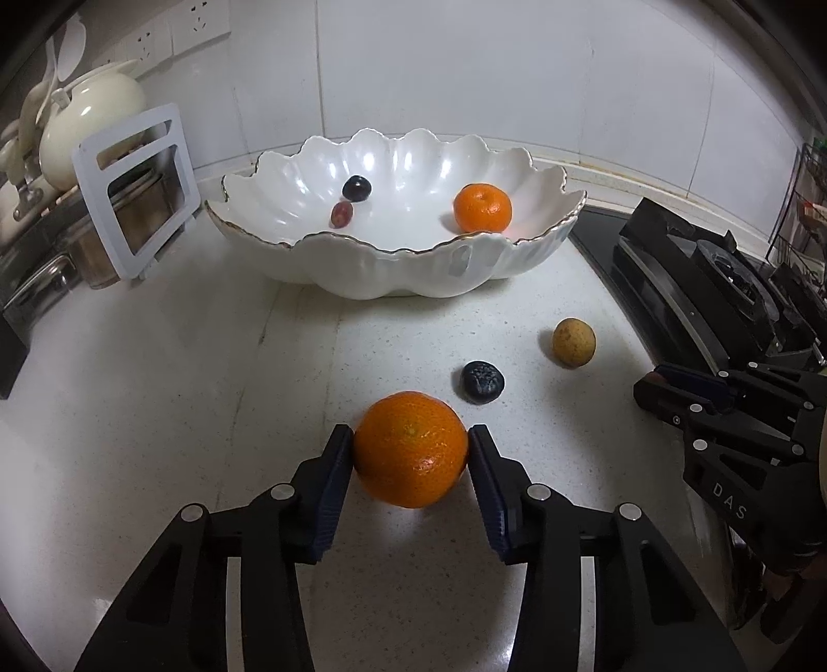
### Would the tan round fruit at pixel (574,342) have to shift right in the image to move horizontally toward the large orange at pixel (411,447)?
No

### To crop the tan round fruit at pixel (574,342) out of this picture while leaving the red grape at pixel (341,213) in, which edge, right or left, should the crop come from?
Right

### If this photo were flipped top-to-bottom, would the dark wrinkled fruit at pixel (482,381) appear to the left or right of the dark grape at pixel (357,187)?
Right

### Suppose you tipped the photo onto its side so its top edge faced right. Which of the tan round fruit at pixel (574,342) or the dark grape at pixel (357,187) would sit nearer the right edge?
The dark grape

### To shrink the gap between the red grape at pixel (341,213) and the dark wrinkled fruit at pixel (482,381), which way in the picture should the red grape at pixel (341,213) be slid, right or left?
Right

